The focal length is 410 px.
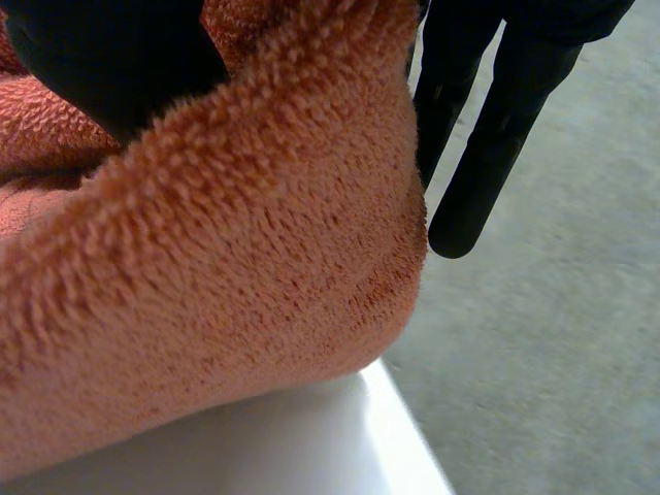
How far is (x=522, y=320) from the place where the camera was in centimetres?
60.1

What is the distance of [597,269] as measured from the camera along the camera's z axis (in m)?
0.598

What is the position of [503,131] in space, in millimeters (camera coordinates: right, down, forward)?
(53, -34, 120)

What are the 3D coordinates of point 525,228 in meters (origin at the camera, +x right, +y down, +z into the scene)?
(0.274, -0.022, 0.557)

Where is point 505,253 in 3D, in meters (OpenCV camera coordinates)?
(0.249, 0.012, 0.563)

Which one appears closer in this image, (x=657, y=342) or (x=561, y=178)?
(x=561, y=178)

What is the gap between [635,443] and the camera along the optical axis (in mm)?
724

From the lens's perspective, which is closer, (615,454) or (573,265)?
(573,265)

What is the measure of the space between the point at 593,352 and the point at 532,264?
20.8cm

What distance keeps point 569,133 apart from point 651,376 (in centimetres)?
46.2

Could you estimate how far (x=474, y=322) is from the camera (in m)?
0.588

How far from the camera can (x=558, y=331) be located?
2.032 ft

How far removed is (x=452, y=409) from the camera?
24.73 inches

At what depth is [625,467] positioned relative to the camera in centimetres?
73.8

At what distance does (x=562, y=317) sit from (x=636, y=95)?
1.054ft

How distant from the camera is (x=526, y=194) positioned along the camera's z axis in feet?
1.780

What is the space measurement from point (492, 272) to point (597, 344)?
24.3cm

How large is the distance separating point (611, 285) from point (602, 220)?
0.110 meters

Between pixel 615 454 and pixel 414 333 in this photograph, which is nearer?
pixel 414 333

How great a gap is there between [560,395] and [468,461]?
186 millimetres

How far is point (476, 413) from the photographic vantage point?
0.639 m
